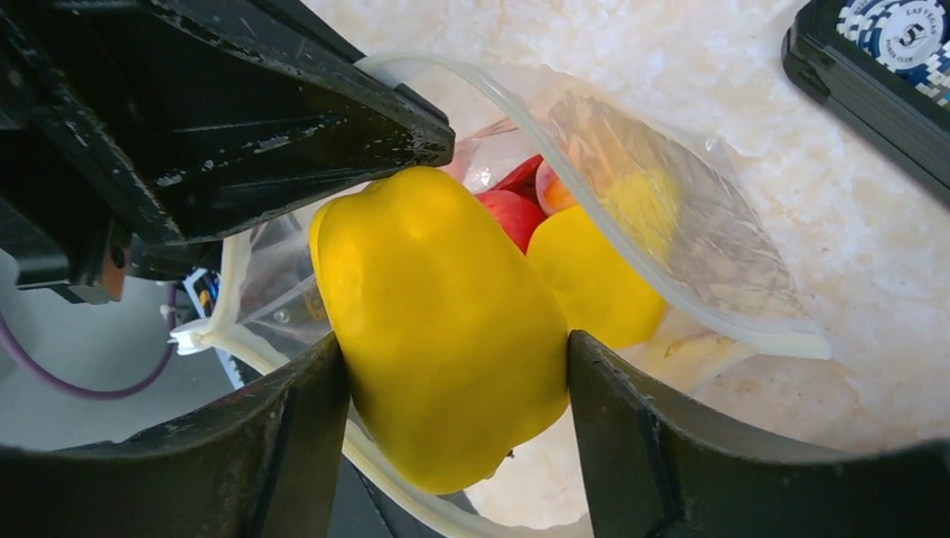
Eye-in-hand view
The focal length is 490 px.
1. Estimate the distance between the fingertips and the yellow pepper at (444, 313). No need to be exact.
Approx. 24 millimetres.
